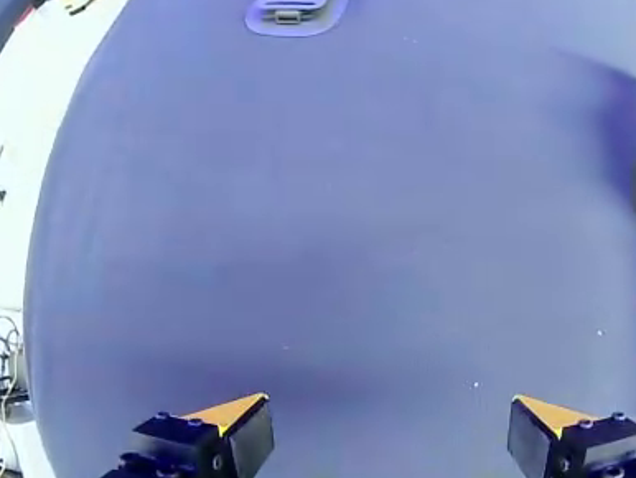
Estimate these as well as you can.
The additional distance from the camera to pixel [274, 350], beyond pixel [546, 477], is 13.3 cm.
The real-world distance between pixel [185, 27] and pixel [615, 38] is approximately 45.1 cm.
Between pixel [185, 27] and pixel [134, 205], the one closer to the camera is pixel [134, 205].
Measured from the camera, pixel [213, 145] is 22.6 cm away.
